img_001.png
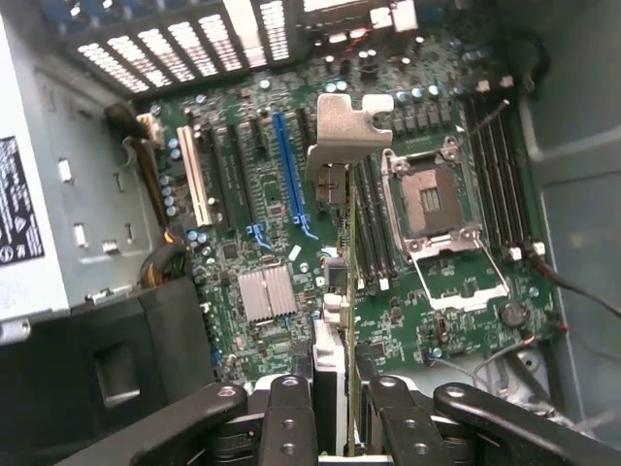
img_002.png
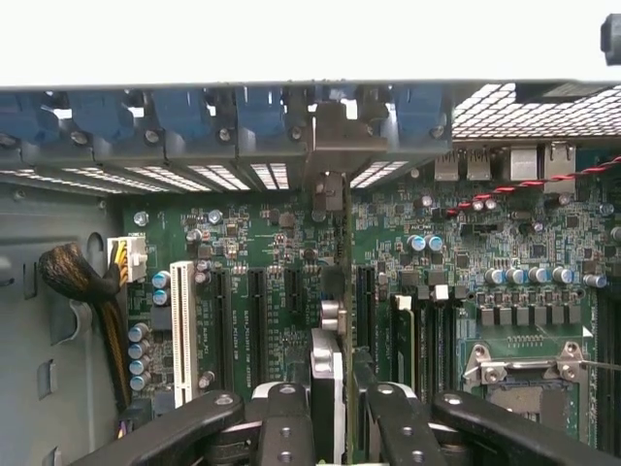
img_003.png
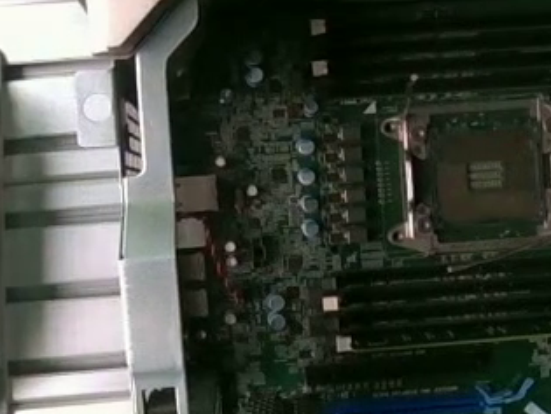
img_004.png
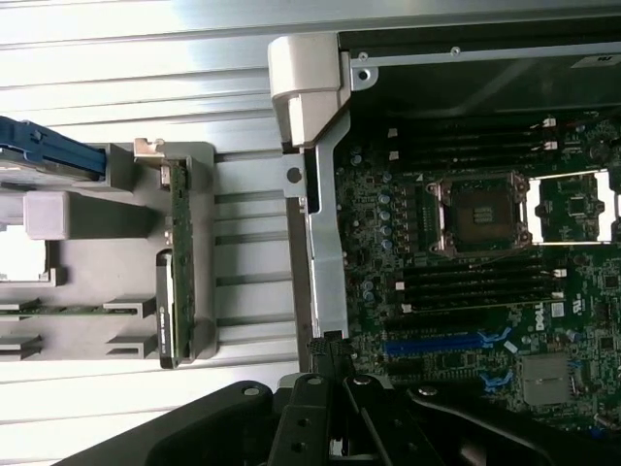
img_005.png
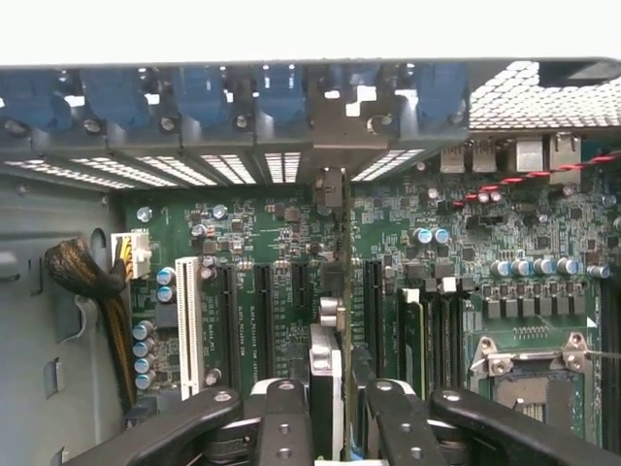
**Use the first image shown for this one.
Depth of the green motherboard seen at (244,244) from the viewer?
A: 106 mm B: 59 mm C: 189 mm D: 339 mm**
D

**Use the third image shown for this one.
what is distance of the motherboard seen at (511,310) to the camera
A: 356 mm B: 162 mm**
A

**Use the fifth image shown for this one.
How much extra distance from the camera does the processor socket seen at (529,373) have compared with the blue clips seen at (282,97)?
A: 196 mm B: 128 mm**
B

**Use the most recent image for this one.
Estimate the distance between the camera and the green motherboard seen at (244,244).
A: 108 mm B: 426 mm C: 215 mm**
C

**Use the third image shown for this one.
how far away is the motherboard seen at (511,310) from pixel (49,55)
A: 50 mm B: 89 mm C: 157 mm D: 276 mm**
D

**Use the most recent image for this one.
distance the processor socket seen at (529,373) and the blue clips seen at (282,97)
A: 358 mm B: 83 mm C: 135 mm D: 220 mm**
D

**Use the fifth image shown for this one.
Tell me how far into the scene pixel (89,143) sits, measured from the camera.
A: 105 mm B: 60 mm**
A

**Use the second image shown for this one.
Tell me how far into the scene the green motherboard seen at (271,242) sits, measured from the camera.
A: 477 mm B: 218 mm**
B

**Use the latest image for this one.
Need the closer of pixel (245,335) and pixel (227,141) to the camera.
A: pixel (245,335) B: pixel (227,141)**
B

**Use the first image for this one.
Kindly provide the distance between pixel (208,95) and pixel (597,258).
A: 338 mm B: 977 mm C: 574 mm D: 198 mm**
A

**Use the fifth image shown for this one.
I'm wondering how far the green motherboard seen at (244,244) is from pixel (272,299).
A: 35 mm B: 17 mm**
A

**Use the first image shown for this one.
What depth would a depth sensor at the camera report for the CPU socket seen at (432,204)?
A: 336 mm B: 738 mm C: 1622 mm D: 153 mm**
A

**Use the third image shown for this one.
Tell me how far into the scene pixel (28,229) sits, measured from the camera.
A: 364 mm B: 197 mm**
A

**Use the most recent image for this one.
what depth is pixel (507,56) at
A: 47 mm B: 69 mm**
B

